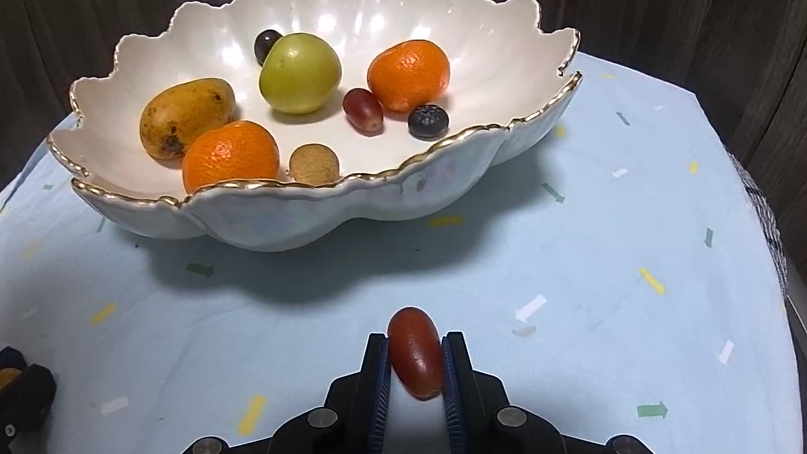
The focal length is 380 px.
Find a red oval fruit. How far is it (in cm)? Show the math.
Pixel: (413, 347)
Edges: (410, 307), (420, 398)
Span in pixels = √((420 − 410)² + (398 − 307)²) = 92 px
Physical span ≈ 3.0 cm
Depth = focal length × physical span ÷ span in pixels = 380 × 3.0 ÷ 92 = 12.4 cm
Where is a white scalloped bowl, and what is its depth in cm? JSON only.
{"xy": [509, 90], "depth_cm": 19.2}
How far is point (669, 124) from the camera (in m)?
0.229
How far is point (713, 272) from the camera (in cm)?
14.6
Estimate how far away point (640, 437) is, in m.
0.103
